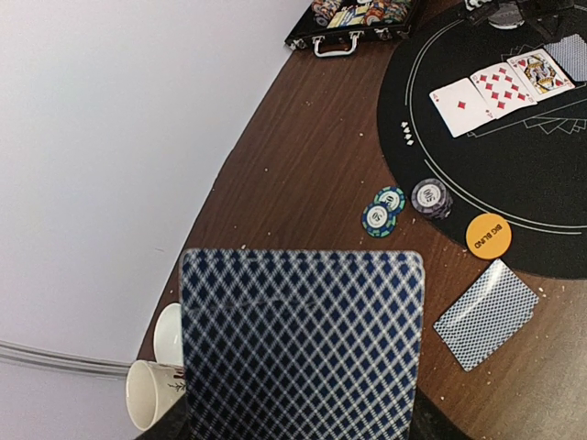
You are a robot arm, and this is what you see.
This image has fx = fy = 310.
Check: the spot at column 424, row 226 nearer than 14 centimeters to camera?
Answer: no
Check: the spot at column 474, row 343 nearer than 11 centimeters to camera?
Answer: no
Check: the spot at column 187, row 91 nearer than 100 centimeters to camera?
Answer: yes
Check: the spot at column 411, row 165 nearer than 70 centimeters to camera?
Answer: yes
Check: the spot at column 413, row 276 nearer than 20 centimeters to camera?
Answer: yes
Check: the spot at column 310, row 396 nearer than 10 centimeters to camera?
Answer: yes
